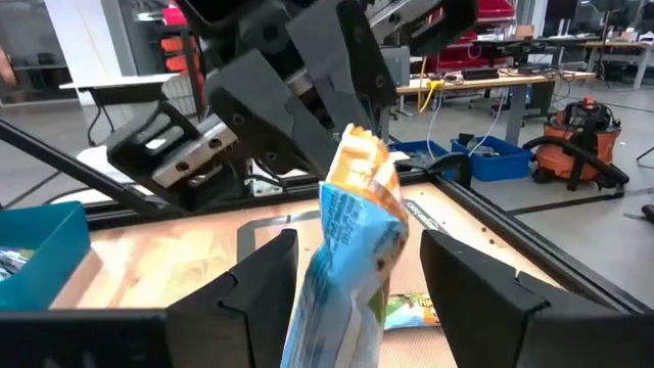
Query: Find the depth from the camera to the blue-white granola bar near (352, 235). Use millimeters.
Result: 82
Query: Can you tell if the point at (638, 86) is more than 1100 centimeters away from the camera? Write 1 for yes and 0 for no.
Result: 0
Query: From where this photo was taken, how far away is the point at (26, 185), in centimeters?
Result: 277.1
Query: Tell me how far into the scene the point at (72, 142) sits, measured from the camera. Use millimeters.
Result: 3540
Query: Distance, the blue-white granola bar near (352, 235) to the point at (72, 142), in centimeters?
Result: 445.9
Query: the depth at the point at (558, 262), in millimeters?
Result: 379
